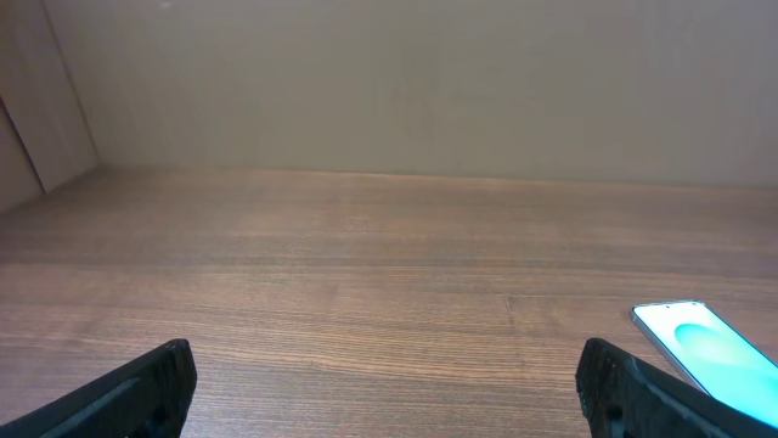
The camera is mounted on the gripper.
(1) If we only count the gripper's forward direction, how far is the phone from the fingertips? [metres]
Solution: 0.159 metres
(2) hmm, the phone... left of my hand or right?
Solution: right
